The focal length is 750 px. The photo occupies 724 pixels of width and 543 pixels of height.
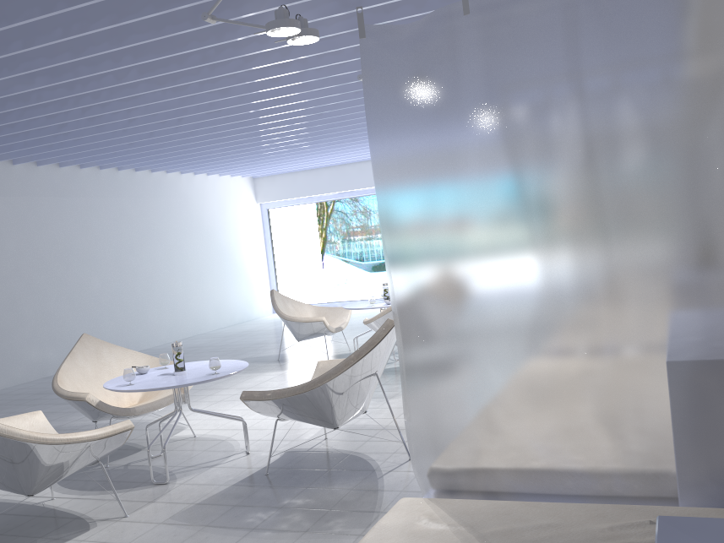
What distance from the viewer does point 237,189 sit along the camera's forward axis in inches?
505

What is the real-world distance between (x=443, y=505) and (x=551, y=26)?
141 cm

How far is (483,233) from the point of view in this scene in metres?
2.27

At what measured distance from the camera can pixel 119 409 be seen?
4.53 metres

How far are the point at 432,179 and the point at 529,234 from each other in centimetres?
34

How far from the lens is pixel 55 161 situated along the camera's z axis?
28.5ft

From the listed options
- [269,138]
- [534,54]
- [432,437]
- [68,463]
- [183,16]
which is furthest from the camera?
[269,138]

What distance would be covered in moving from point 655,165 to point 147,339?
9.20m

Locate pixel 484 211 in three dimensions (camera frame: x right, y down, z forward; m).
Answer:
(0.37, -0.18, 2.26)

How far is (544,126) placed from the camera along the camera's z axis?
2184mm

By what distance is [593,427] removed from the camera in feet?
7.19

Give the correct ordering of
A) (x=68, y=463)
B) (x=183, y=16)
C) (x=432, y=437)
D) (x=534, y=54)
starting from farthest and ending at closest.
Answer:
(x=183, y=16) → (x=68, y=463) → (x=432, y=437) → (x=534, y=54)

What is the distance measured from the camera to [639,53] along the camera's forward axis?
80.3 inches

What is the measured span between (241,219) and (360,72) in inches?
281

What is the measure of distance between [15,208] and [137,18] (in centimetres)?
538

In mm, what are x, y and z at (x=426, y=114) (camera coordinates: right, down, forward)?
(196, -479, 2292)

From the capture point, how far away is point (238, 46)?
15.9 feet

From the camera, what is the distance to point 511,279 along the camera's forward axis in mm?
2233

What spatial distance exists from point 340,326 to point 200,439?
3.02 meters

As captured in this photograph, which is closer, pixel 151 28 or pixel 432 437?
pixel 432 437

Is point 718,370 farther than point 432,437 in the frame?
No

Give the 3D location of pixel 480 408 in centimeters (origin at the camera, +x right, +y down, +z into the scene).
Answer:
(36, 42, 231)

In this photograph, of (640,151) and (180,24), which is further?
(180,24)
